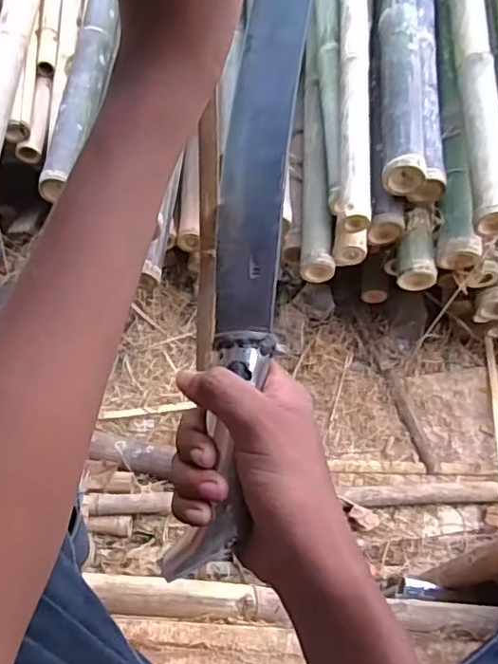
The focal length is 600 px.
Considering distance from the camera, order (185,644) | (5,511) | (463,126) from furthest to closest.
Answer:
(463,126), (185,644), (5,511)

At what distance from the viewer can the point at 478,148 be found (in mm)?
1308

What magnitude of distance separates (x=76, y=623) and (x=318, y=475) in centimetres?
26.1

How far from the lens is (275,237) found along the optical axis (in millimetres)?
338

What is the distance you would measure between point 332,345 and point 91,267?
1.420 metres

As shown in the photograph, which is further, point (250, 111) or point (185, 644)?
point (185, 644)

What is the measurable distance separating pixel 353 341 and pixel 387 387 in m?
0.154

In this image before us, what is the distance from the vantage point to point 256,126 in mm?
368

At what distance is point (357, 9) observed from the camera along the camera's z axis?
1.464m

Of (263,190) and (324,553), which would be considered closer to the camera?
(324,553)

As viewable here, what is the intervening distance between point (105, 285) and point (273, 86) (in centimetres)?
19.3

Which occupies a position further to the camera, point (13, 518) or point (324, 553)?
point (324, 553)

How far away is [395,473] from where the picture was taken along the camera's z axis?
4.896ft

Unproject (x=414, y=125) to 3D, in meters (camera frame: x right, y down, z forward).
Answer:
(0.322, -0.400, 1.311)

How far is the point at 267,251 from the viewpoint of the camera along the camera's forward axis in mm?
334

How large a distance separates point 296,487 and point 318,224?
1.158m

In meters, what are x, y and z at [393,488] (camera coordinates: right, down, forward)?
(0.338, 0.379, 1.423)

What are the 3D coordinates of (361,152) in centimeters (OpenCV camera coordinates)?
(21.5, -34.3, 127.3)

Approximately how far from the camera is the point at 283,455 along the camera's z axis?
267mm

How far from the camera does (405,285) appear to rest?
1.427 metres

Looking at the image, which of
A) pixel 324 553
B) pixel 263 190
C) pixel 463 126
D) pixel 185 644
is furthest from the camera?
pixel 463 126

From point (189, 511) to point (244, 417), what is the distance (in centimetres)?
5.4

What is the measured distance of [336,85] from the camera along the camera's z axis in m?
1.436
